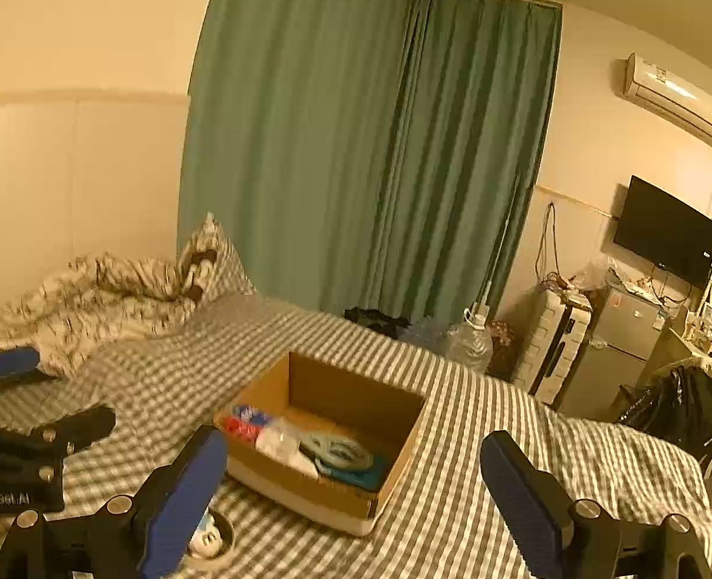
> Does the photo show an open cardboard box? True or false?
True.
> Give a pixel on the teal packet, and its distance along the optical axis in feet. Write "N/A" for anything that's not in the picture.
(361,469), 1.5 feet
